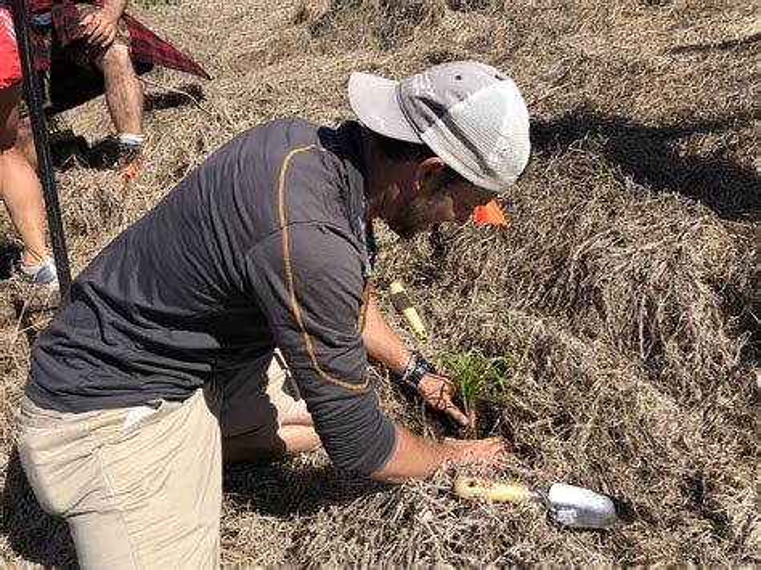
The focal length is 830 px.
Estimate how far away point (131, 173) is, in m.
4.258
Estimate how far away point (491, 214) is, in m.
2.283
